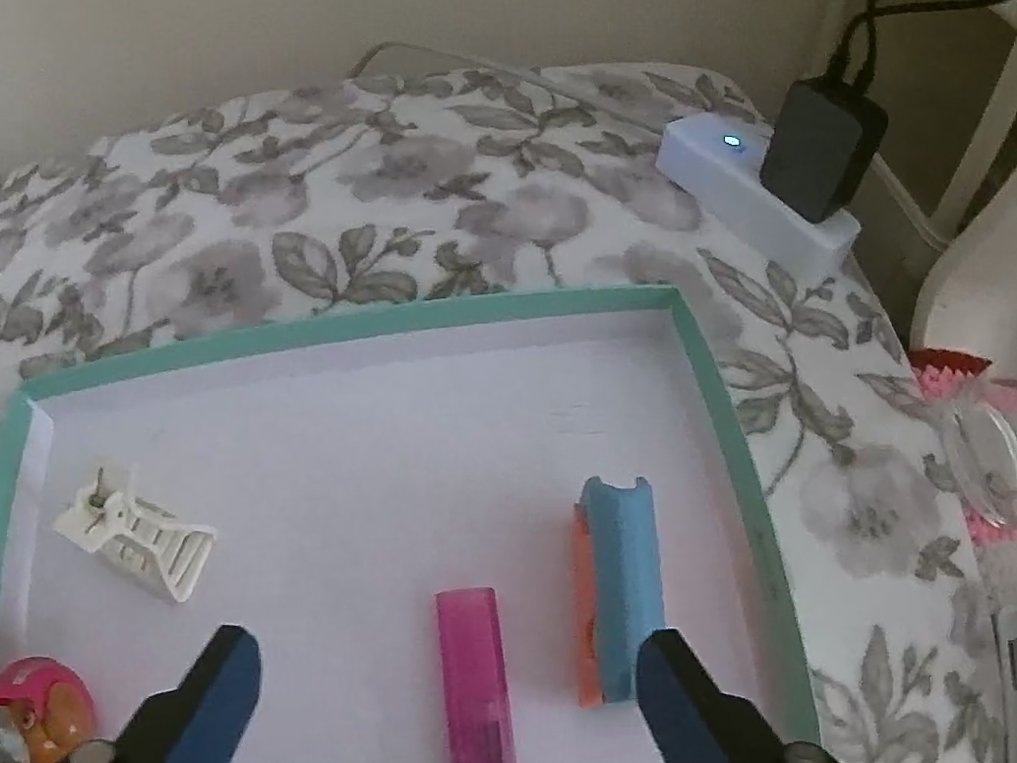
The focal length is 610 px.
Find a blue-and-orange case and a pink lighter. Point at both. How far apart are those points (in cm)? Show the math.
Blue-and-orange case: pixel (615, 585), depth: about 16.2 cm
Pink lighter: pixel (479, 723), depth: about 17.5 cm
Gap in the image plane: about 5.9 cm
Depth gap = 17.5 - 16.2 = 1.3 cm
Total distance = sqrt(gap in the image plane^2 + depth gap^2) = sqrt(5.9^2 + 1.3^2) = 6.0 cm
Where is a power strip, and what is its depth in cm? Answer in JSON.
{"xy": [728, 171], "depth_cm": 26.1}
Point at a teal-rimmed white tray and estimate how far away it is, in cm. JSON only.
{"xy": [354, 339], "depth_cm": 23.5}
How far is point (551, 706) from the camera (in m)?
0.184
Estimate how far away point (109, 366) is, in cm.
22.9
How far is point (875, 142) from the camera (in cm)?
19.8
